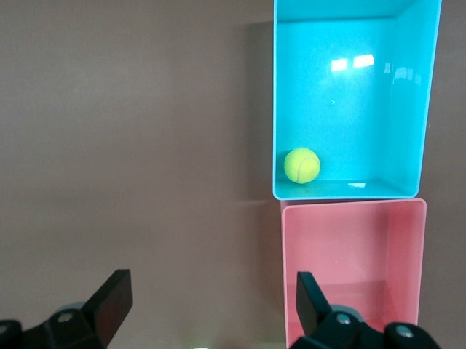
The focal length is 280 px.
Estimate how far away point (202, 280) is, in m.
0.618
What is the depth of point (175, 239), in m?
0.600
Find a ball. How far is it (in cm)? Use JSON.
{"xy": [301, 165], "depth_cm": 49.7}
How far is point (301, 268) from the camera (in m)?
0.603
